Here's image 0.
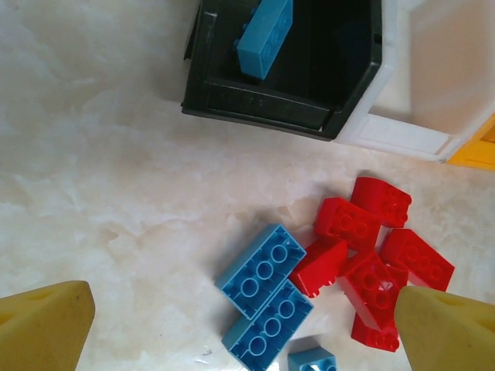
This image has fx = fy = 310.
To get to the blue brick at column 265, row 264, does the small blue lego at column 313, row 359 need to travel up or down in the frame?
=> up
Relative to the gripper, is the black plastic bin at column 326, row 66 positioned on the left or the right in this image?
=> right
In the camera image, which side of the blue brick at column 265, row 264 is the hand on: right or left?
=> left
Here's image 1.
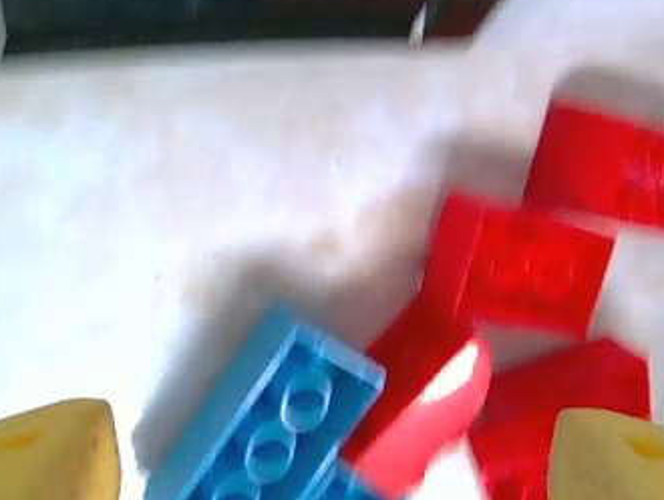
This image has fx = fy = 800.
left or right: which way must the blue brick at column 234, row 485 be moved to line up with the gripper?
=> right
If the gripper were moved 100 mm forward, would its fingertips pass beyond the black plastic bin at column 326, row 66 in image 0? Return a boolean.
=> False
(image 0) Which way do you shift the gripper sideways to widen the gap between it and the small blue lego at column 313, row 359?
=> left
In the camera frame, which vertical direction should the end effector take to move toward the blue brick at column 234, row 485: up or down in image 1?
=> down
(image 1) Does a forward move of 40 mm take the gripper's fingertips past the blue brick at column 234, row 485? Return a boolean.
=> False
